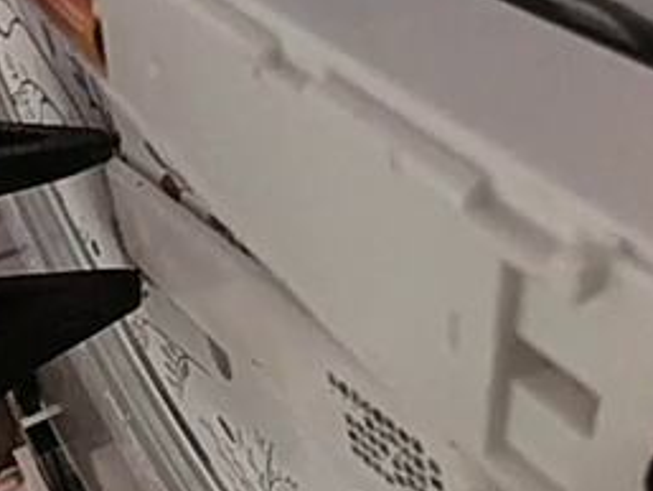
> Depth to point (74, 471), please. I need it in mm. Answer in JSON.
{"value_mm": 822}
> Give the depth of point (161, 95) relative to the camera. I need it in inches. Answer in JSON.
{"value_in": 3.7}
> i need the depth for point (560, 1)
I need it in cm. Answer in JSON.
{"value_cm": 7.0}
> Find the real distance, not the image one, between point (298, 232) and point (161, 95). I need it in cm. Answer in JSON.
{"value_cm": 2.9}
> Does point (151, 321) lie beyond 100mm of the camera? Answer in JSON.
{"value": true}
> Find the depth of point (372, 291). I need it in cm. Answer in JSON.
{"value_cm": 6.6}
